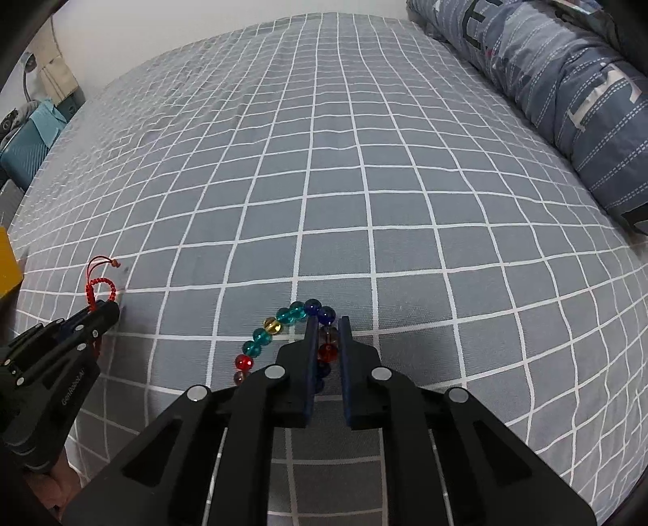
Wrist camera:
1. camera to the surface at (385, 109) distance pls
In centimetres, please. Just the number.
27.7
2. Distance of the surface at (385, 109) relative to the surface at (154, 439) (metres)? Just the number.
0.363
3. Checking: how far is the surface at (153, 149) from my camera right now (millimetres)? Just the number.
269
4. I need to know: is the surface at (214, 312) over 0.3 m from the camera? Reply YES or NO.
NO
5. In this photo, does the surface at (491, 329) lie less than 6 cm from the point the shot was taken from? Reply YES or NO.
NO
